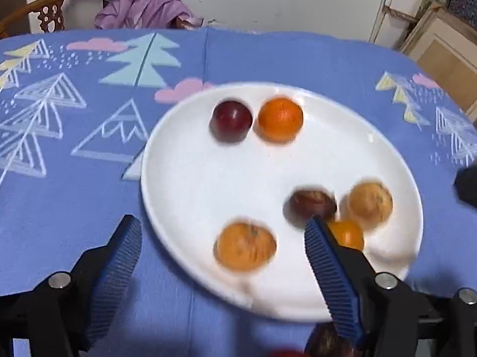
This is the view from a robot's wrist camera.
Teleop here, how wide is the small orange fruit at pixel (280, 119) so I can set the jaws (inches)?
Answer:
~1.8 inches
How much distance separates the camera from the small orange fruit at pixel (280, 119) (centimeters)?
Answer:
~29.7 centimeters
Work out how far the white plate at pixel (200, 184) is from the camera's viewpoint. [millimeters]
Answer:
~267 millimeters
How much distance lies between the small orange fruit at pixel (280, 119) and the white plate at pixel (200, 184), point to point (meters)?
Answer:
~0.102 meters
